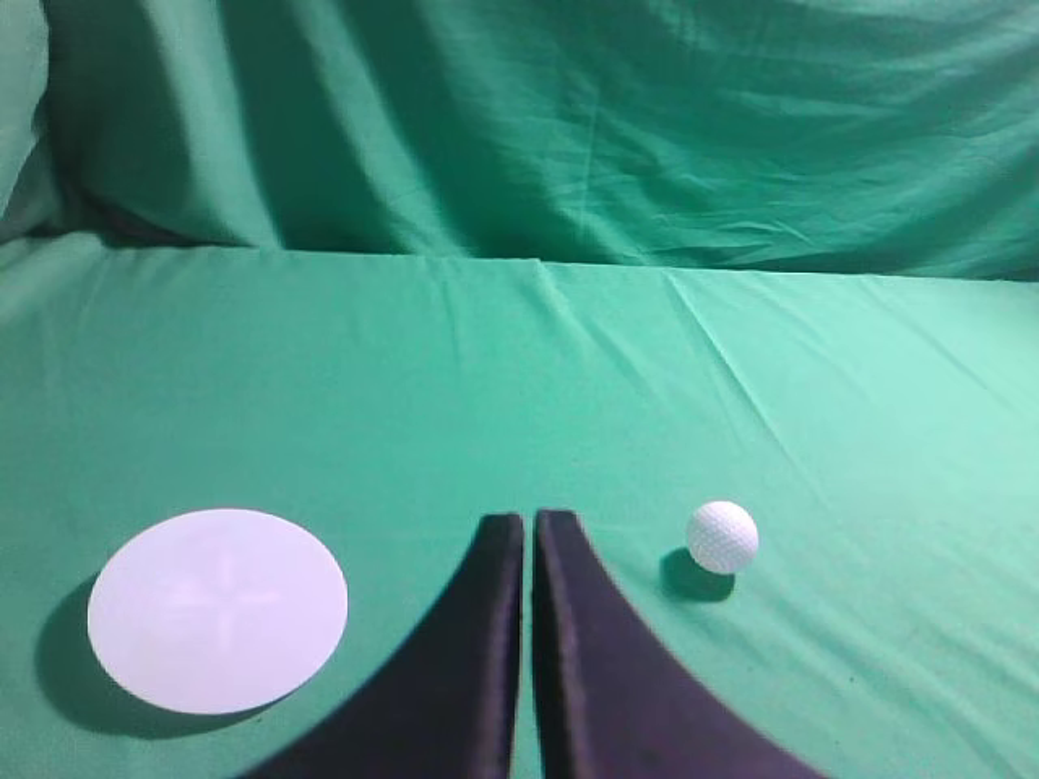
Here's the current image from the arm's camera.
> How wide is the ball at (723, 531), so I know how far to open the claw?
1.5 inches
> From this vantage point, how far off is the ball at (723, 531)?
17.3 inches
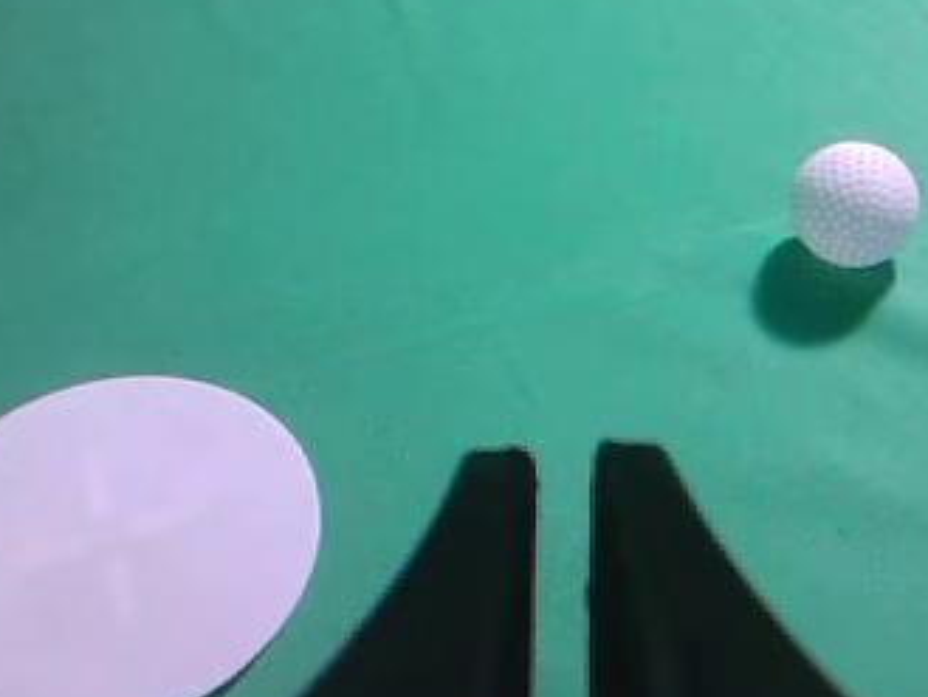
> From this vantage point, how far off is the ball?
16.7 inches
